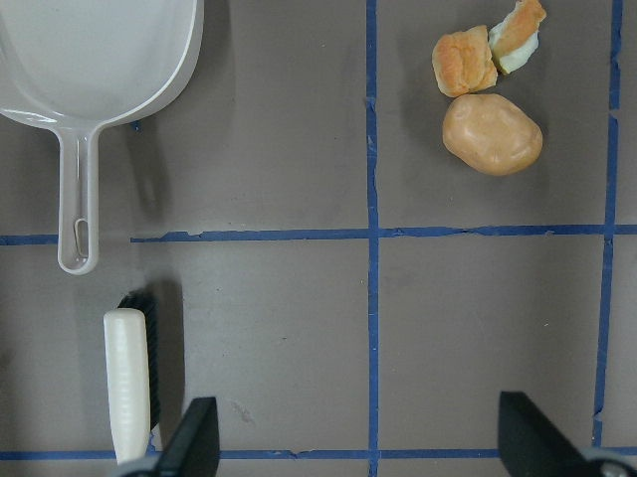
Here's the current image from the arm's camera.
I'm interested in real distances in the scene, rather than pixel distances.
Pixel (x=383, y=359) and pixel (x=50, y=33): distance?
Just about 47.1 centimetres.

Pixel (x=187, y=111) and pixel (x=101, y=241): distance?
Just about 16.2 centimetres.

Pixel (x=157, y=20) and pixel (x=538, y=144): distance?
Just about 37.8 centimetres.

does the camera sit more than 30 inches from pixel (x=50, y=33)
no

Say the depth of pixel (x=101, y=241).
Pixel (x=101, y=241) sits about 47.9 centimetres away.

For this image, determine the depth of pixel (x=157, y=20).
I'd say 45.2 centimetres.

